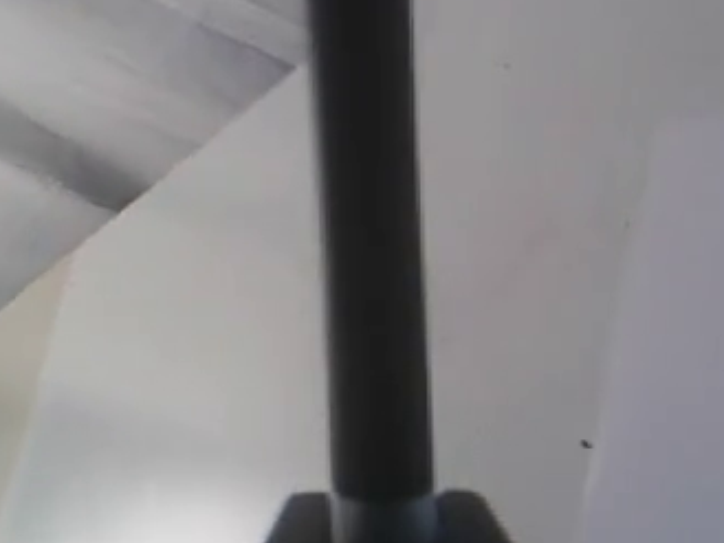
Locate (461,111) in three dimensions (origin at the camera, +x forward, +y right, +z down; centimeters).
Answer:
(64.3, 5.9, -9.5)

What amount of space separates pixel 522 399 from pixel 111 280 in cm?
75.5

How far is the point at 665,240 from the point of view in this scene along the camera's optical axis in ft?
1.492

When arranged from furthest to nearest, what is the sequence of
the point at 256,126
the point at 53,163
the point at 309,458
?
the point at 53,163
the point at 256,126
the point at 309,458

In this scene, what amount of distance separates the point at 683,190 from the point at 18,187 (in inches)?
46.58

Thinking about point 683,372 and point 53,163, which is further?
point 53,163

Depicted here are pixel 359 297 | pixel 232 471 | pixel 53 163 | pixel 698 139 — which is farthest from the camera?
pixel 53 163

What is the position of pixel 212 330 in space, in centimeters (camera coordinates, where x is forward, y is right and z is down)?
(86.4, -11.9, 4.7)

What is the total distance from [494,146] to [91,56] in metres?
0.645

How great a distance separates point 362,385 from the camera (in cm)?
9.6

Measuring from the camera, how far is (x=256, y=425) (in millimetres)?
731

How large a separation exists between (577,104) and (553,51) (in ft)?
0.164

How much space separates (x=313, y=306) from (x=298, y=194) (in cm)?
12.1

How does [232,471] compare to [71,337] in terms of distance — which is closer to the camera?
[232,471]

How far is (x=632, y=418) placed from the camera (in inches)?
17.08

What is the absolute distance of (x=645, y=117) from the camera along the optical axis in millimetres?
495

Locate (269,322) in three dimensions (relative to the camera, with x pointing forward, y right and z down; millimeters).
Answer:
(774, -66, 36)

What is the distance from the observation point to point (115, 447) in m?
0.964

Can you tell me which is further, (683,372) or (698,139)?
(698,139)

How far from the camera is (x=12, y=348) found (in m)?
1.475

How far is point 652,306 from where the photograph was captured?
44.8 centimetres

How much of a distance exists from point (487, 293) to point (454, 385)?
0.164 ft

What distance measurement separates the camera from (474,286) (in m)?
0.566
